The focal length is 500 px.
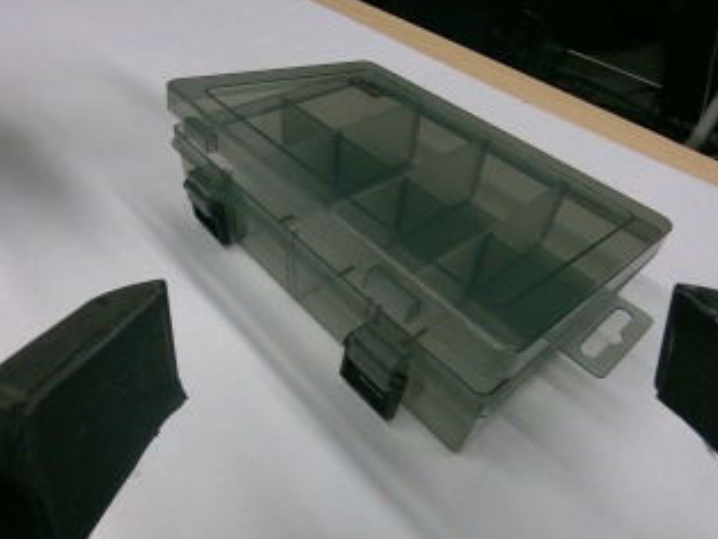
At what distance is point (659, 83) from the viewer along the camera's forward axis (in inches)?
70.81

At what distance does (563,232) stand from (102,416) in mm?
233

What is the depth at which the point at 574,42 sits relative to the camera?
198.2cm

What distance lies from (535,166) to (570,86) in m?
2.00

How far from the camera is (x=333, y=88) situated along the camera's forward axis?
0.29 metres

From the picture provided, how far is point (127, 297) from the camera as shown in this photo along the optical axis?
79 millimetres

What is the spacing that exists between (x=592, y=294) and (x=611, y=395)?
0.200 ft

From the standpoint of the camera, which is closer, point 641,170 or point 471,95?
point 641,170

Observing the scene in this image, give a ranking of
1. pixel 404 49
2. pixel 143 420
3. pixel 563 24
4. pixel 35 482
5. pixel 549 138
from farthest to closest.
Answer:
pixel 563 24 → pixel 404 49 → pixel 549 138 → pixel 143 420 → pixel 35 482

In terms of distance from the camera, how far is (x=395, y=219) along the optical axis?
9.44 inches

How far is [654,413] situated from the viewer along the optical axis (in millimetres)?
196

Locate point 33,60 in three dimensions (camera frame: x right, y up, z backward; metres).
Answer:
(-0.241, 0.155, -0.373)

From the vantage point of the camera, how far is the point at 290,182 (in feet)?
0.60

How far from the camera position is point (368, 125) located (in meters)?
0.27

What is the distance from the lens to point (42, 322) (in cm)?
20.6

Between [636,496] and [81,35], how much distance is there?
48.7 centimetres

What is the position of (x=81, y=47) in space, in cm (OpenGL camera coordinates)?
(-21.9, 17.6, -39.7)

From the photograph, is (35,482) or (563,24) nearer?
(35,482)

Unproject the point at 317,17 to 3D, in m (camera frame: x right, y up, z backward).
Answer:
(-0.040, 0.250, -0.491)

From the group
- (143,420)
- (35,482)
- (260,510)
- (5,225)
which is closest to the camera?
(35,482)

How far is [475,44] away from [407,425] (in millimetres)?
1602

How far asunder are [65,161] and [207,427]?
0.639ft

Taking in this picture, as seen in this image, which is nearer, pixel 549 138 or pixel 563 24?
pixel 549 138
